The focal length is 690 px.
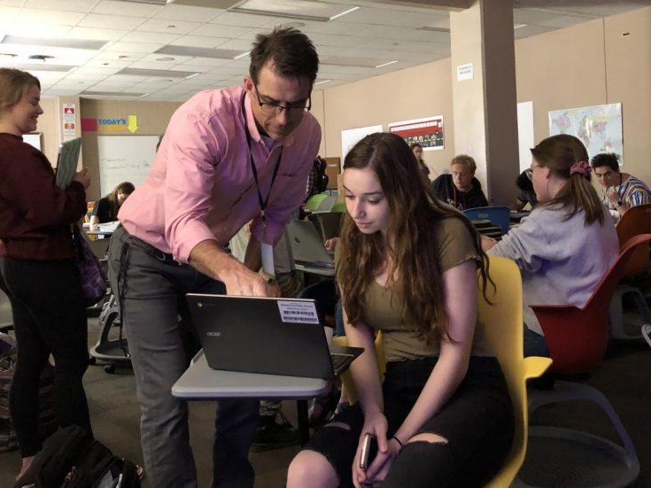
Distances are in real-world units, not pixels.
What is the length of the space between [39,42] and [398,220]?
7336mm

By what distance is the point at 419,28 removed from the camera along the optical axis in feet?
25.9

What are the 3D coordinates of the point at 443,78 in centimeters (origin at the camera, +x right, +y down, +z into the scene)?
(169, -238, 991)

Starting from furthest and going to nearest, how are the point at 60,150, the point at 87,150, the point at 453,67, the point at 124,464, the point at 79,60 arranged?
the point at 87,150, the point at 79,60, the point at 453,67, the point at 60,150, the point at 124,464

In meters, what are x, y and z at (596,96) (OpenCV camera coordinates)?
(3.09, -1.67, 7.86)

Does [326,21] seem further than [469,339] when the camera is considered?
Yes

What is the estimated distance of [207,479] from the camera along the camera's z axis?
253cm

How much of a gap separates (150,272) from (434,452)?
84 cm

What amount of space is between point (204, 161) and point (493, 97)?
5.50m

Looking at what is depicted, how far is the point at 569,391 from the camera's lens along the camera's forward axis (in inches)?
89.4

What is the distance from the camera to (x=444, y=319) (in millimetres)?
1587

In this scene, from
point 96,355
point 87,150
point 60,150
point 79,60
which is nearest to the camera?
point 60,150

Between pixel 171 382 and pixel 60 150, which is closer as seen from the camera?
pixel 171 382

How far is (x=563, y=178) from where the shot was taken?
2.65 meters

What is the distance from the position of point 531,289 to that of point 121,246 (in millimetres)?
1491

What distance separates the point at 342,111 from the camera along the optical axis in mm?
12236

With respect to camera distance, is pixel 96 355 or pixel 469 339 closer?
pixel 469 339

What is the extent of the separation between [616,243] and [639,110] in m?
5.60

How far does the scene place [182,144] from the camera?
164cm

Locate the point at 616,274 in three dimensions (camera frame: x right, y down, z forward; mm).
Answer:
(946, 98, 2248)

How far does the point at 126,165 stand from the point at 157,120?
1078mm

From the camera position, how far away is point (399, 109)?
10.8 m

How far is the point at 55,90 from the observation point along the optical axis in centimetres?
1160
